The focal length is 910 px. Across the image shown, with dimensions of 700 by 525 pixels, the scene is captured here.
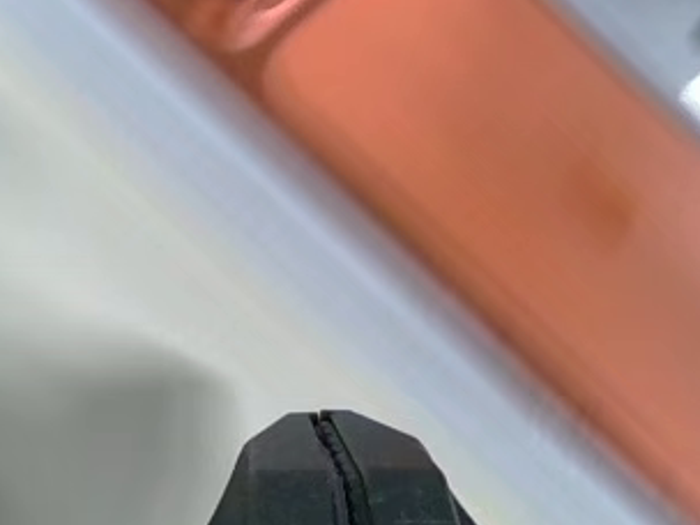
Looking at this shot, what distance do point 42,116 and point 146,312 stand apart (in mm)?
36

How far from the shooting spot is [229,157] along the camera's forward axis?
137 mm

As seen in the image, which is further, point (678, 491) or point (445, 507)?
point (678, 491)

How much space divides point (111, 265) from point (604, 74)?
0.100 metres

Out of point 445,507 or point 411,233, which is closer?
point 445,507

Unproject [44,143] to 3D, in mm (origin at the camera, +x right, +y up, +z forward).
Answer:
(-48, 19, 140)

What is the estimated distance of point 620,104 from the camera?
6.98 inches

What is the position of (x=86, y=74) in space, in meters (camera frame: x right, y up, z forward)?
(-0.041, 0.029, 0.140)

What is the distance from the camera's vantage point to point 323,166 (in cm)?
13.2

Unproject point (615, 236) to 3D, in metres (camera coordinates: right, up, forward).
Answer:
(0.043, 0.004, 0.155)

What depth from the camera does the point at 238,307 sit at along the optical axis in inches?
5.70

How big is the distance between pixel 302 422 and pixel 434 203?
0.058 metres

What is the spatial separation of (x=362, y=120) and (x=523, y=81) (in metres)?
0.039

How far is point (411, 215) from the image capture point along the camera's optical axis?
0.441 feet

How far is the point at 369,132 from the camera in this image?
138 mm

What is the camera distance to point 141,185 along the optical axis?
0.146 metres

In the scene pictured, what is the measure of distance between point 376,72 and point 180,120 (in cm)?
3.1

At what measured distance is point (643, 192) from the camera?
16.7 cm

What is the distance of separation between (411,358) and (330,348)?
0.053ft

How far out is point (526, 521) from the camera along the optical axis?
0.146 meters
